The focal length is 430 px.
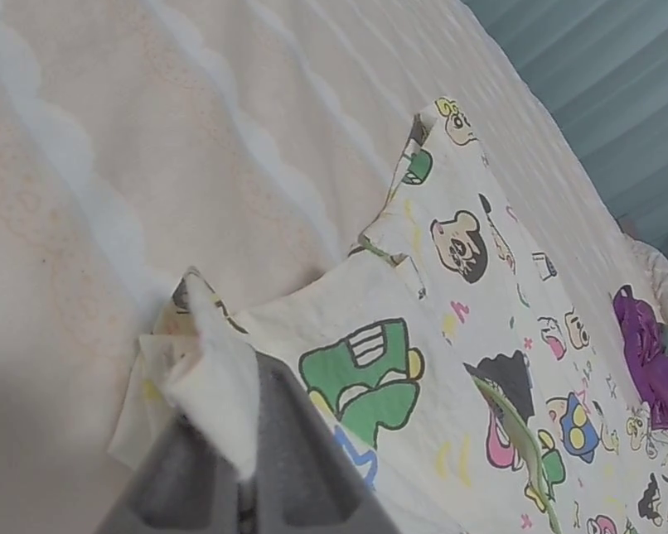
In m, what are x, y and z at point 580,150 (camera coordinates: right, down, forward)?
(0.906, -0.367, 1.458)

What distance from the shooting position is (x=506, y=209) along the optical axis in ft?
1.094

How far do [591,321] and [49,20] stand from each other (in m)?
0.535

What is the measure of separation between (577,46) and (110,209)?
1.595 meters

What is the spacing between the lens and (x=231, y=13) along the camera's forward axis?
0.596ft

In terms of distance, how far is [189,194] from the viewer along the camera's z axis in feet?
0.417

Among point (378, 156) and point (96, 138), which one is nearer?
point (96, 138)

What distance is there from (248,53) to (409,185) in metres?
0.112

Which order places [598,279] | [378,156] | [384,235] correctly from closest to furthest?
1. [384,235]
2. [378,156]
3. [598,279]

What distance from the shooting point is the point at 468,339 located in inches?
8.30

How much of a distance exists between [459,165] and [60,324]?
27.0 cm

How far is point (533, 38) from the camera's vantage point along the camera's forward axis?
1269 mm

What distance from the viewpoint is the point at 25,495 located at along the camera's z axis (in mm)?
69

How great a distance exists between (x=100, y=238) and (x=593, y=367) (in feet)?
1.326

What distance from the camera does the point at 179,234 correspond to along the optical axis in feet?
0.394

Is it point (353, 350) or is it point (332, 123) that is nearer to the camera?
point (353, 350)

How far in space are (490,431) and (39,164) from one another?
0.183 metres

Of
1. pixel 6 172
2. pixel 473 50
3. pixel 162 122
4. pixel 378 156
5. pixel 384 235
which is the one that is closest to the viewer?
pixel 6 172

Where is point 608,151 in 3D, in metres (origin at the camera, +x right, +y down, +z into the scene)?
(1.006, -0.352, 1.429)

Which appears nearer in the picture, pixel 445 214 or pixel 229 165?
pixel 229 165

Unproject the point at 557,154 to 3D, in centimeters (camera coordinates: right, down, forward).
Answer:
(47.3, -20.8, 85.3)

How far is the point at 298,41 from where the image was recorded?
0.725 ft

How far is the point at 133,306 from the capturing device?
102 millimetres
